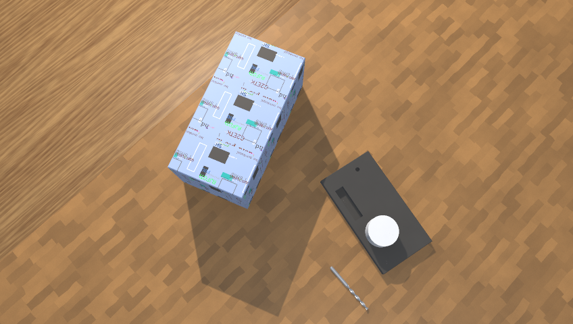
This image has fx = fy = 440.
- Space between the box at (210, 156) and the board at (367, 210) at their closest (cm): 6.8 centimeters
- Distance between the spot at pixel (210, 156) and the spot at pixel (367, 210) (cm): 19.5 centimeters
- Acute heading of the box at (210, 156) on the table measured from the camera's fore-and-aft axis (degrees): 21°
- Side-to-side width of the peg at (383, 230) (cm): 3.5 centimeters
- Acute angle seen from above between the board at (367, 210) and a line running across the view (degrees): 57°
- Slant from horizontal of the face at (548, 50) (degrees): 0°
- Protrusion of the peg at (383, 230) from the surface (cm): 1.8 centimeters
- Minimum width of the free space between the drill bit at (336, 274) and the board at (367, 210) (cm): 3.8 centimeters
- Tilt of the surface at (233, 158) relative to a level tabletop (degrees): 0°
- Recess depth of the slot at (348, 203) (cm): 0.7 centimeters
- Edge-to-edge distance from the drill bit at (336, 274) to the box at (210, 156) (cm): 11.9 centimeters
